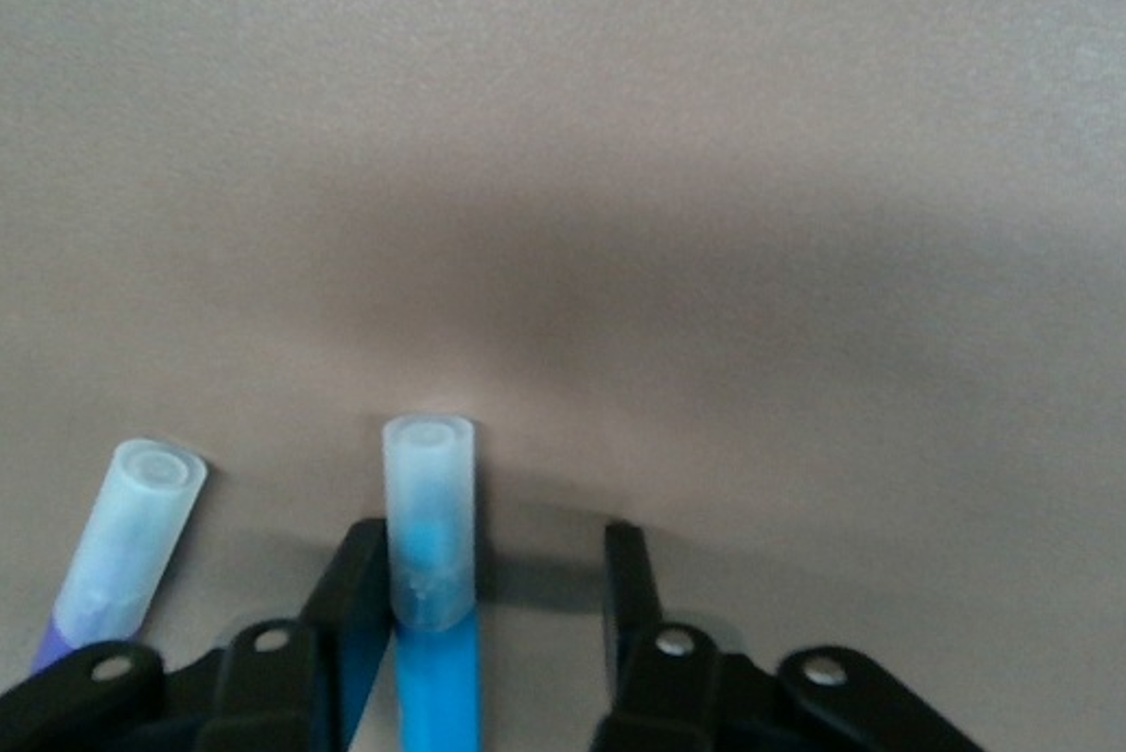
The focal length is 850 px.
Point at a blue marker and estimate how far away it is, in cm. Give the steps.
Location: (430, 450)
Edges: (394, 603), (476, 601)
Size in pixels = √((476 - 394)² + (603 - 601)²) = 82 px
Real size ≈ 1.4 cm
Distance from the camera = focal length · real size / size in pixels = 850 · 1.4 / 82 = 14.5 cm
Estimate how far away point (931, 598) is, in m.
0.160
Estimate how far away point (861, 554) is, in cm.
15.8
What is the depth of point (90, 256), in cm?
14.2
